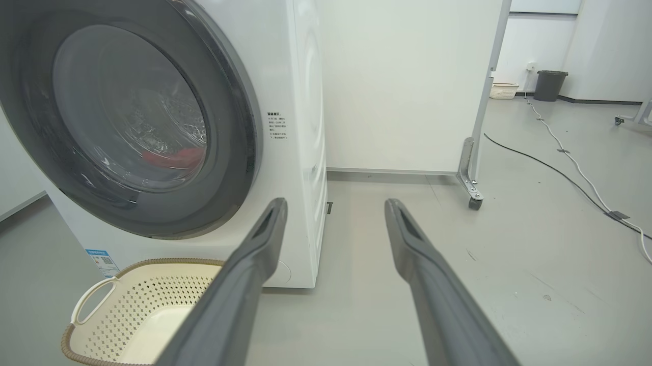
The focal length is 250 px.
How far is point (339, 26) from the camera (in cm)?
78.6
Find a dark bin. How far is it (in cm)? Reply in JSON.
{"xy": [551, 84], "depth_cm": 232.4}
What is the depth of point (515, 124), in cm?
173.0
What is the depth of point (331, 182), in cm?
110.5
